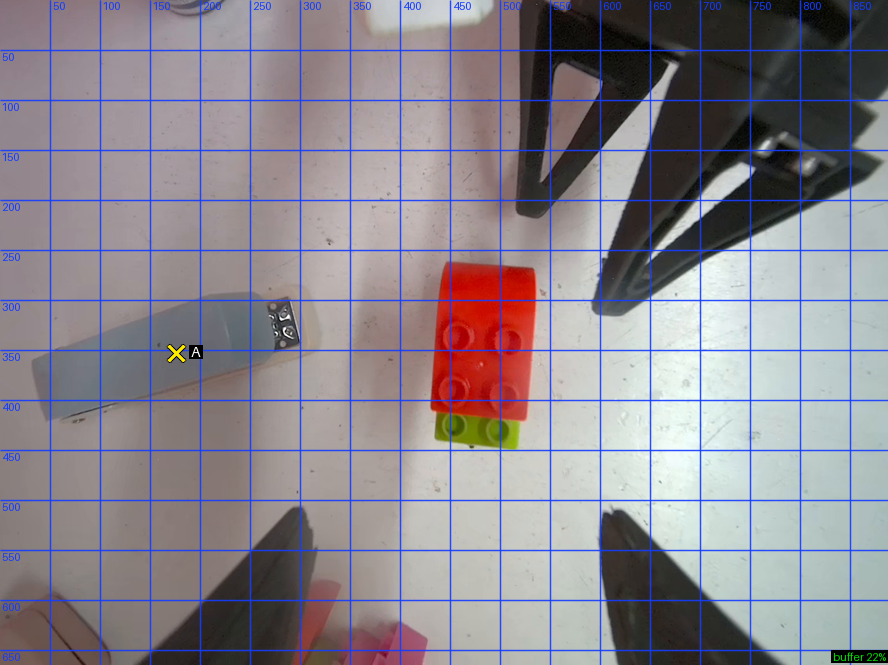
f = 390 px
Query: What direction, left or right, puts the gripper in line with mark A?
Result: left
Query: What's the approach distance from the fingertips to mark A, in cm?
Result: 8.9 cm
